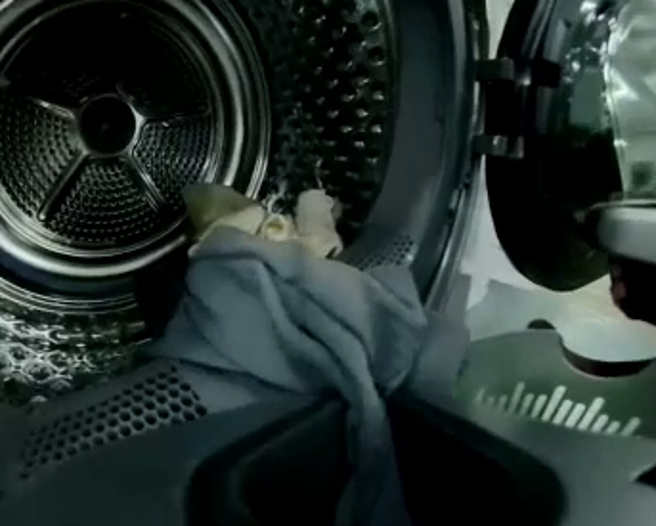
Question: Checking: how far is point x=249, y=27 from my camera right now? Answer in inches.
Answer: Point x=249, y=27 sits about 17.3 in away.

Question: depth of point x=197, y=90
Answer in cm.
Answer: Roughly 46.8 cm.

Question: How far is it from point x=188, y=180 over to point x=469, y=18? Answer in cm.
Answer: ~51.1 cm

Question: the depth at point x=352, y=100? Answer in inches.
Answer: The camera is 15.8 in from point x=352, y=100.

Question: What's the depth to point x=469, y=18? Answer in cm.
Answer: Looks like 17.6 cm.

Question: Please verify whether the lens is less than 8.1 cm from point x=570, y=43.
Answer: no

